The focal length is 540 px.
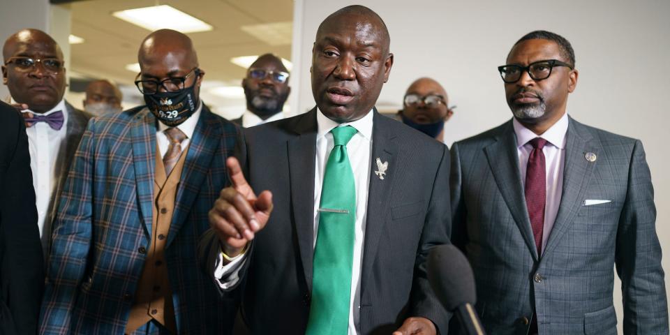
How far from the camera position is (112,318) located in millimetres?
1851

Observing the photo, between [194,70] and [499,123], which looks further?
[499,123]

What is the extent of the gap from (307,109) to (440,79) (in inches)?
42.1

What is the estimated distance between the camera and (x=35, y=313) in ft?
4.90

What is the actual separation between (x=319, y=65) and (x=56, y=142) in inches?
61.8

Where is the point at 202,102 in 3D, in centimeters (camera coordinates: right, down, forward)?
(-54, -26, 218)

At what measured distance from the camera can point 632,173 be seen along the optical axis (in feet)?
6.26

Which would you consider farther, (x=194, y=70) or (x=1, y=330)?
(x=194, y=70)

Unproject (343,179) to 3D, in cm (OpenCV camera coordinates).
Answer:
(2, 3, 146)

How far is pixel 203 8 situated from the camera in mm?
5246

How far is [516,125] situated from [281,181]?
3.40ft

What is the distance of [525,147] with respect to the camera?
2.03 metres

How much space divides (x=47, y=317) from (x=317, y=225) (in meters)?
1.08

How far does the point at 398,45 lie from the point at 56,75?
7.98ft

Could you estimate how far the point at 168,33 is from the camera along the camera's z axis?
2.08 m

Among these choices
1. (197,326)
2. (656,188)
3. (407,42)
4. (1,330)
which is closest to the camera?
(1,330)

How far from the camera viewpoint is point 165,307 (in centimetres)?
188

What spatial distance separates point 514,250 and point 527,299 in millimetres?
169

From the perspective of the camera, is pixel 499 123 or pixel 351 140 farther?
pixel 499 123

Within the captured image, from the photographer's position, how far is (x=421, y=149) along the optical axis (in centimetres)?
160

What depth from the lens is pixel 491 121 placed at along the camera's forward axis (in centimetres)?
388

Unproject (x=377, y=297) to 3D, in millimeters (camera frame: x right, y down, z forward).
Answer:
(112, 346, 1435)

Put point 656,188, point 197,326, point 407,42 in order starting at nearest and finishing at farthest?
1. point 197,326
2. point 656,188
3. point 407,42
